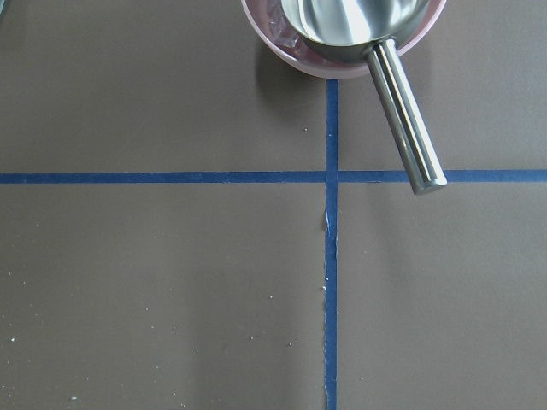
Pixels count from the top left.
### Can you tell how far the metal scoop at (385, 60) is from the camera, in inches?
9.3 inches from the camera.

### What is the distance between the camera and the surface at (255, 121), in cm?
34.8 centimeters from the camera.

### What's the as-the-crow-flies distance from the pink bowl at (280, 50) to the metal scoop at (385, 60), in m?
That's roughly 0.078 meters.

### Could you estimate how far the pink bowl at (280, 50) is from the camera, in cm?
Roughly 27.9 centimeters from the viewpoint.

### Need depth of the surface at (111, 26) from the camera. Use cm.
Its depth is about 37.0 centimeters.

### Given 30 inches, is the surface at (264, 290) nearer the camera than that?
Yes

